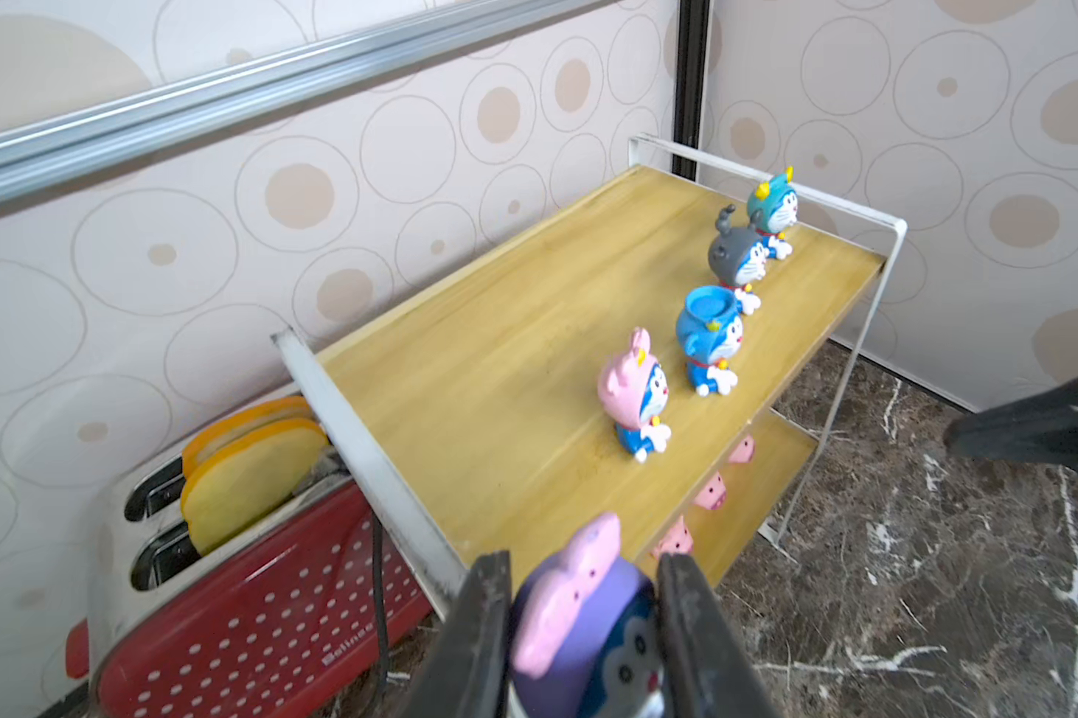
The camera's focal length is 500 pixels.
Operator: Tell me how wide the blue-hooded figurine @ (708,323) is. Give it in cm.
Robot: 2.7
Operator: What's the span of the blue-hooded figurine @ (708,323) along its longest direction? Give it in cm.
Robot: 4.7
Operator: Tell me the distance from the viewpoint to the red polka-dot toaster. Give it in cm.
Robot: 34.3
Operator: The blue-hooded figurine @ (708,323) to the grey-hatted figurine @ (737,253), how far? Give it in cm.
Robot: 5.6
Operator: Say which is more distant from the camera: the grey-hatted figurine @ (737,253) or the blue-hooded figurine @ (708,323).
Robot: grey-hatted figurine
